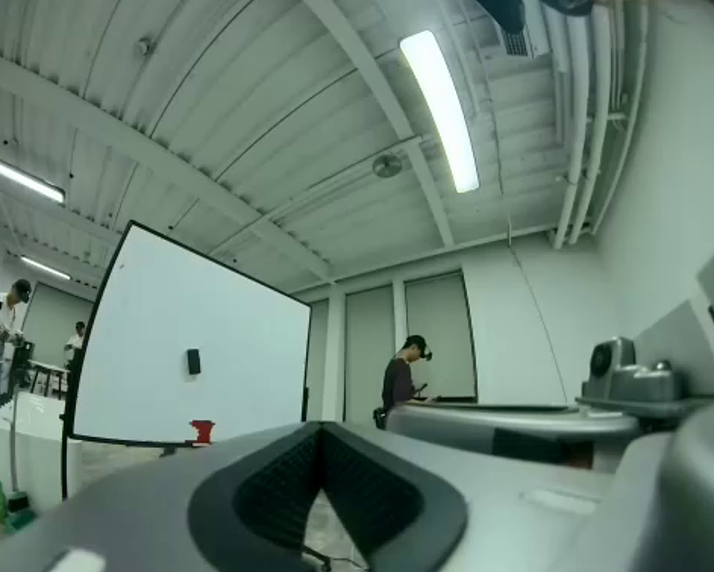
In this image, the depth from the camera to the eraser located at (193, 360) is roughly 0.68 m.
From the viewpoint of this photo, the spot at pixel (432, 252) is 2.28 m away.
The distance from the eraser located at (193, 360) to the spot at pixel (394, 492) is 0.90 m.
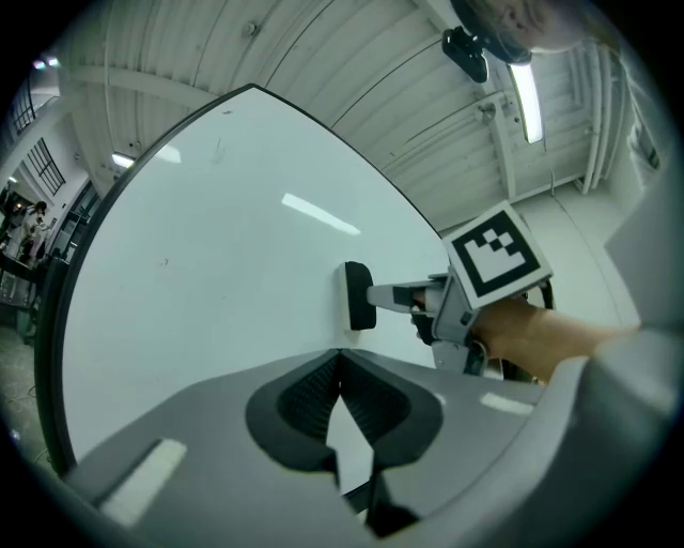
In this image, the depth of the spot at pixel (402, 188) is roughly 1.57 m.
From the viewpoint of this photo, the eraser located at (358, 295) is 0.24 m away.
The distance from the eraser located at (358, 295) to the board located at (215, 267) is 0.19 m.
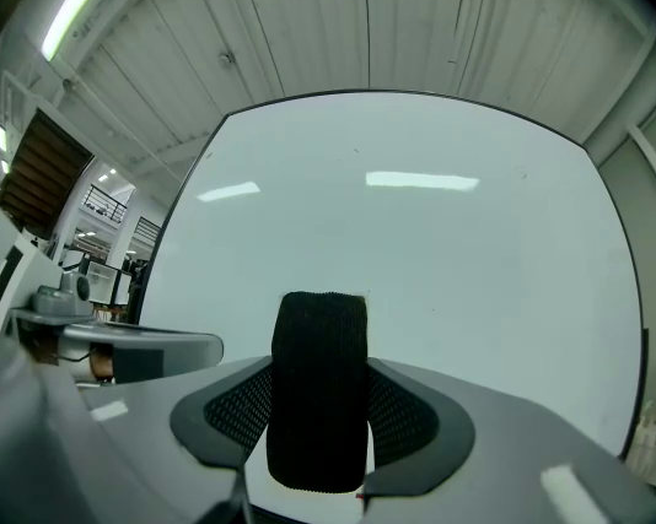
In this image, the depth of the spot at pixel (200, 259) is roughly 0.28 m.
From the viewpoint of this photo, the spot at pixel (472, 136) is 0.26 m away.
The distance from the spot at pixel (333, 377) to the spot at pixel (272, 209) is 0.26 m.
